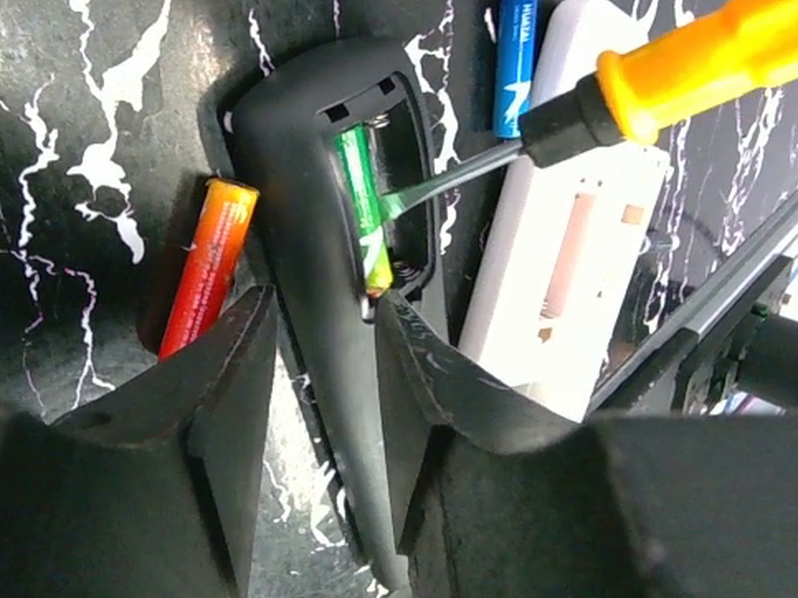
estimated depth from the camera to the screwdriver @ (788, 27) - 101 millimeters
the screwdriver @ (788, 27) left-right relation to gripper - right
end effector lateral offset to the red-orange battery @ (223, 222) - 21 millimeters left
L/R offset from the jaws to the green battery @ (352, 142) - 6 millimeters right
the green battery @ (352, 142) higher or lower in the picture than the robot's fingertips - higher
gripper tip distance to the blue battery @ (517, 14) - 102 millimeters
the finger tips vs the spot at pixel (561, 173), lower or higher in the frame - lower
